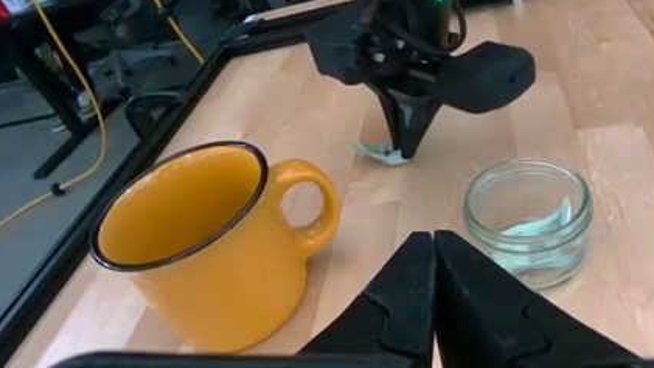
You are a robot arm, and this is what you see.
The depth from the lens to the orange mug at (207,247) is 276mm.
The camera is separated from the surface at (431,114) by 389mm.
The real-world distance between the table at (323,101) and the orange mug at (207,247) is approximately 335mm.
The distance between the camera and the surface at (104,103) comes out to 3388mm.
